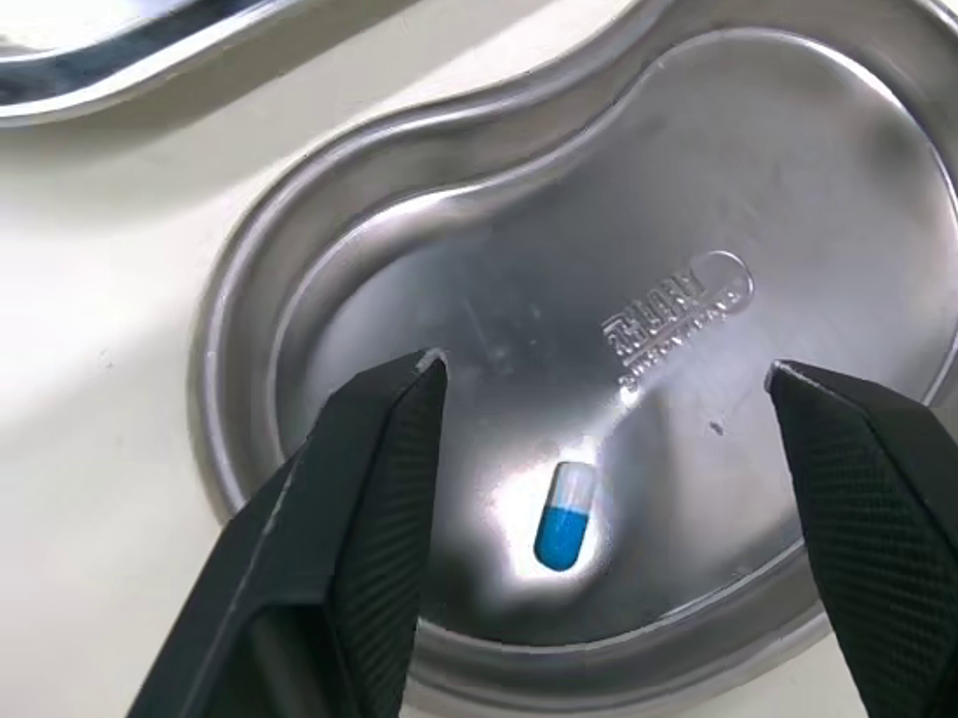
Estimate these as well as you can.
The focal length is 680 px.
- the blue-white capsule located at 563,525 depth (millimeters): 128
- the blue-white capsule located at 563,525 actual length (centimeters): 2.0
